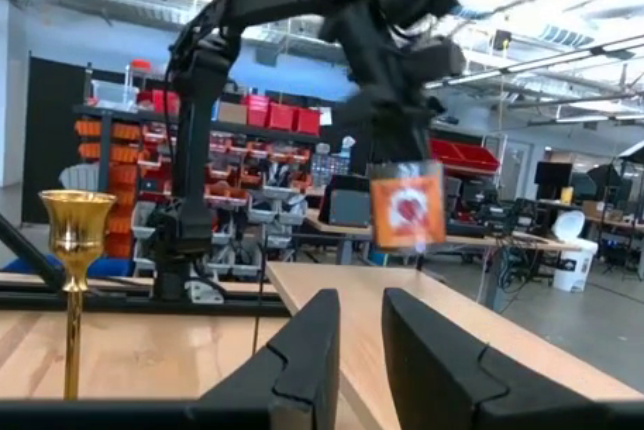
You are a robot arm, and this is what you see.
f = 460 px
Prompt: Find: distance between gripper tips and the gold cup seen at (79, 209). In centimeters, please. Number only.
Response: 15.5

